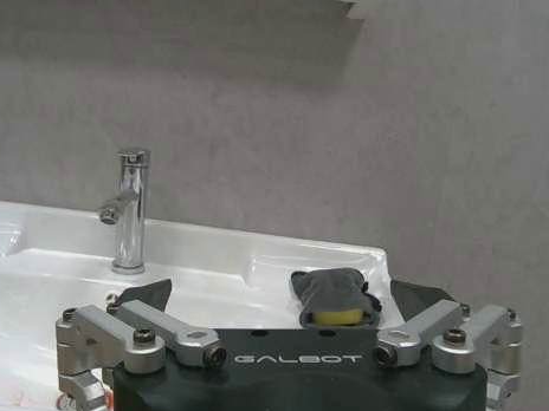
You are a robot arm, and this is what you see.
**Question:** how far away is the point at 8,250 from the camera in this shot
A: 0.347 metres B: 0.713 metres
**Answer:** B

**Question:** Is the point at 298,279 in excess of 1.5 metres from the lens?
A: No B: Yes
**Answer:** A

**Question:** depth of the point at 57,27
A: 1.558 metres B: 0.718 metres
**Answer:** B

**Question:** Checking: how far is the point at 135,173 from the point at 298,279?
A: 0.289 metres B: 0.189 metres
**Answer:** A

